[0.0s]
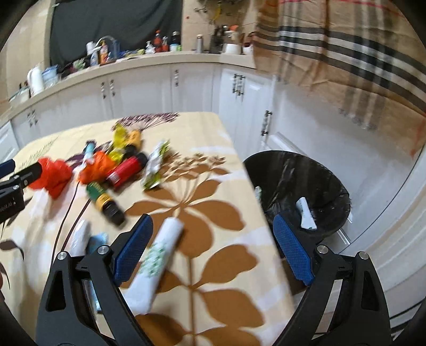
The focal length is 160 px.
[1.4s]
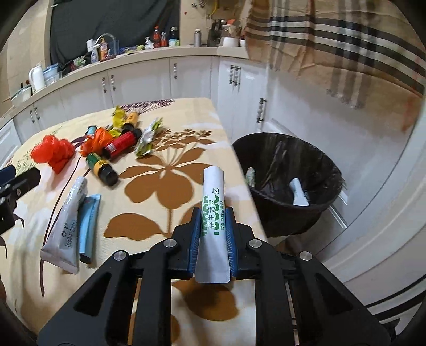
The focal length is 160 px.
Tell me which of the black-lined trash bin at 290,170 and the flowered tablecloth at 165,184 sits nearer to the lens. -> The closer one is the flowered tablecloth.
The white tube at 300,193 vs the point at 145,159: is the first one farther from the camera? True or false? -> True.
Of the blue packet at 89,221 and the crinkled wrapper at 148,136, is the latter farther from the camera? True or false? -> True.
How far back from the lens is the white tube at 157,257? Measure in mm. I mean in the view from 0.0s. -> About 122 mm from the camera.
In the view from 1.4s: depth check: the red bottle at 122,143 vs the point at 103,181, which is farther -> The red bottle at 122,143 lies farther out.
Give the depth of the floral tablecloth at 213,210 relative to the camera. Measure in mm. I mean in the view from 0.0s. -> Looks like 178 mm.
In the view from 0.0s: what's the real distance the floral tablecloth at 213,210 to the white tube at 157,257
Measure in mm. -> 80 mm or so.
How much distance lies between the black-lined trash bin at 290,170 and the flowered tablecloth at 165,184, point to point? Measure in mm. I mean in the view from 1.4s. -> I get 386 mm.
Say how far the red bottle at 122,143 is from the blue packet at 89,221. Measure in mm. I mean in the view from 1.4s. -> Somewhere around 134 mm.
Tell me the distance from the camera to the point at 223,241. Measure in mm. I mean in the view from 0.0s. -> 149 mm from the camera.
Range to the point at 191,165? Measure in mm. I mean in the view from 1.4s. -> It's 205 mm away.
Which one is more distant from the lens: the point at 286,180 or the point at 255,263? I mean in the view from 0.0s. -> The point at 286,180 is deeper.
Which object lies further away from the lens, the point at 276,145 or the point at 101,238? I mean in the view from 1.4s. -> The point at 276,145 is deeper.
